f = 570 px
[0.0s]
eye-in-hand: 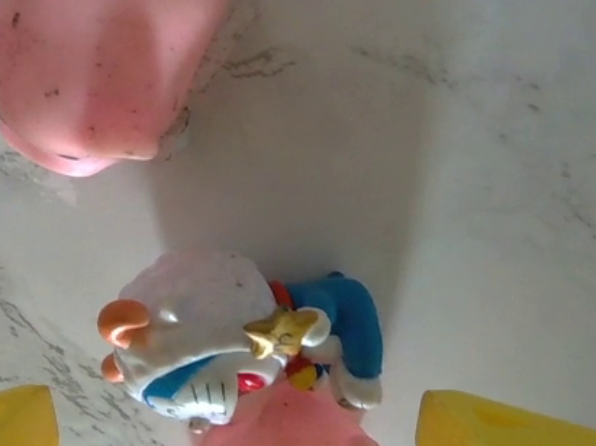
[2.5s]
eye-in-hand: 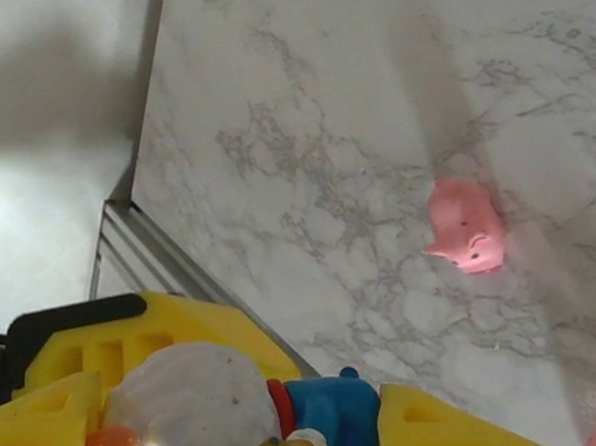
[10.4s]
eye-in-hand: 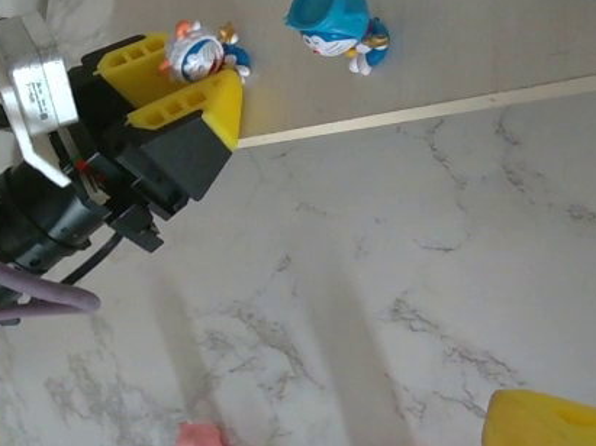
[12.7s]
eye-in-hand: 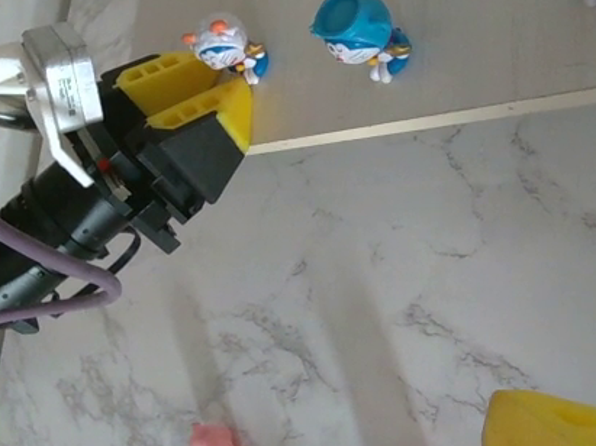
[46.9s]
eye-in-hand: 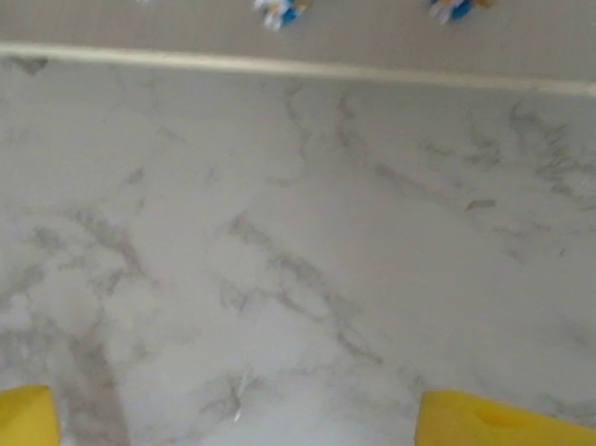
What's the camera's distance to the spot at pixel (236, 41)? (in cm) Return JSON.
{"value_cm": 32.3}
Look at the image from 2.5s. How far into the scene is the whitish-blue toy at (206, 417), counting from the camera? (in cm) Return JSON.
{"value_cm": 7.9}
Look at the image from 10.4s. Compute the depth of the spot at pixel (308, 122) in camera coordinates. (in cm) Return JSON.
{"value_cm": 27.6}
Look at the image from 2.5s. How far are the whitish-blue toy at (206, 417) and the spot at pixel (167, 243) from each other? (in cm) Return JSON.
{"value_cm": 51.9}
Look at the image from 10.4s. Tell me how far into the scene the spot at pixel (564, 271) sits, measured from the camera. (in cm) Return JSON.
{"value_cm": 25.7}
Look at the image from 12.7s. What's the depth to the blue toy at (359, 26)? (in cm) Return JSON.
{"value_cm": 22.6}
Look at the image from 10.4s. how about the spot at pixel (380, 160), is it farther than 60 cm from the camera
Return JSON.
{"value": false}
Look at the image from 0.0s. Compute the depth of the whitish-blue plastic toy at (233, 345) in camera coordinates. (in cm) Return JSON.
{"value_cm": 8.5}
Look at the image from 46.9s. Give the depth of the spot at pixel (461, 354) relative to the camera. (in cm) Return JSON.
{"value_cm": 32.6}
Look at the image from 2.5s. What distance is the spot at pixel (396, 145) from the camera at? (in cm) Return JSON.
{"value_cm": 33.8}
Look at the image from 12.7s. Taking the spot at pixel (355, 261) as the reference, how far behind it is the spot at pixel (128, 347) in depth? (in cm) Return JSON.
{"value_cm": 14.5}
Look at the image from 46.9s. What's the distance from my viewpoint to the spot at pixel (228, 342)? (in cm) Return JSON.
{"value_cm": 35.3}
